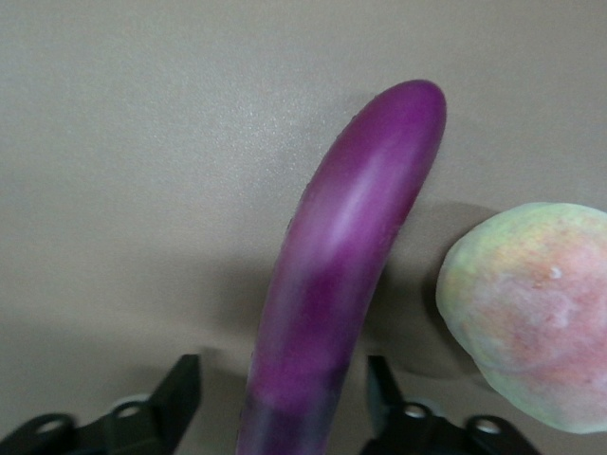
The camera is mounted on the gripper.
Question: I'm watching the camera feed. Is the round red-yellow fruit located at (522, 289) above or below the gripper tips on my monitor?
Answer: above

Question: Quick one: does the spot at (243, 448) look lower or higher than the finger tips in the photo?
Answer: lower

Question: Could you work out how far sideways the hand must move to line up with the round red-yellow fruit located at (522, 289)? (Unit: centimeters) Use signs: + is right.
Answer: +7.7

